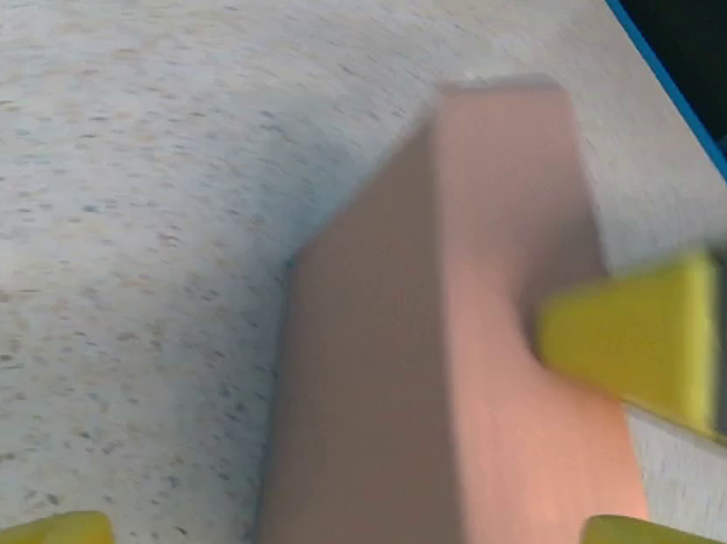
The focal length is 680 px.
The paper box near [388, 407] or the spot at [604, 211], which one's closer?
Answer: Looks like the paper box near [388, 407].
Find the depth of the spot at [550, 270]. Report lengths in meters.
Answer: 0.168 meters, roughly.
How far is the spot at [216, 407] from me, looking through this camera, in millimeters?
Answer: Maybe 231 millimeters.
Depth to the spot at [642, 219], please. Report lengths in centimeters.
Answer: Maybe 50.1 centimeters.
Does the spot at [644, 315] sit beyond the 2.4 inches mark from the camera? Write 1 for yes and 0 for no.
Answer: 1
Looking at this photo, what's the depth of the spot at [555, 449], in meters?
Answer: Somewhere near 0.142 meters.
